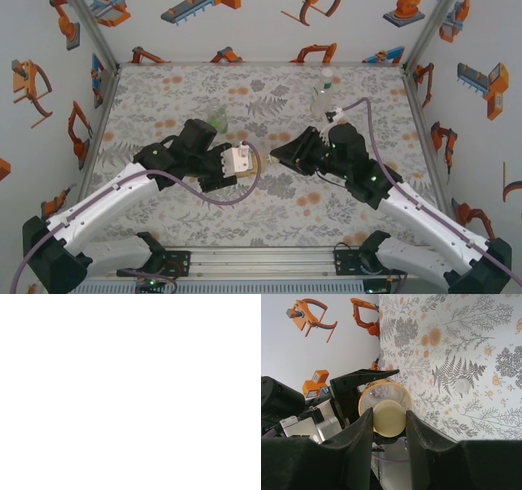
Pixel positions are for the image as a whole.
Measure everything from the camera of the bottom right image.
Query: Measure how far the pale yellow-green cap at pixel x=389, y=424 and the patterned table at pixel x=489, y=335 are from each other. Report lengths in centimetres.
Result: 27.1 centimetres
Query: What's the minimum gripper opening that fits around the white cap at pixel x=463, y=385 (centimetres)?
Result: 3.8 centimetres
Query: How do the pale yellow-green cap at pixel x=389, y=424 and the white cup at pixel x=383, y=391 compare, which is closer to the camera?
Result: the pale yellow-green cap
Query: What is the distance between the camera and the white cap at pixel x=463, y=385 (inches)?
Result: 14.2 inches
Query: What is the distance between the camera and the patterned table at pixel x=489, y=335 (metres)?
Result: 0.294 metres
